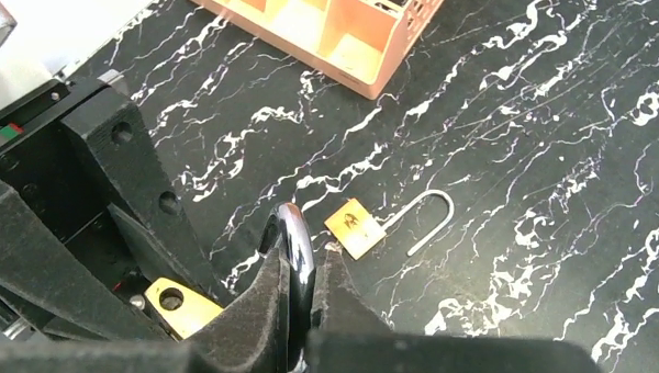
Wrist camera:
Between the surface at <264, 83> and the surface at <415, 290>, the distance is thirteen inches.
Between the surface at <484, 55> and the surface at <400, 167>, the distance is seven inches.
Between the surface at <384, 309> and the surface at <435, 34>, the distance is thirteen inches.
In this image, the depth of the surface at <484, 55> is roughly twenty-three inches.
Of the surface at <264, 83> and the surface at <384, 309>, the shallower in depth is the surface at <384, 309>.
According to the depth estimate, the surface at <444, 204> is twenty-one inches from the camera.
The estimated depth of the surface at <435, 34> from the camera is twenty-four inches.
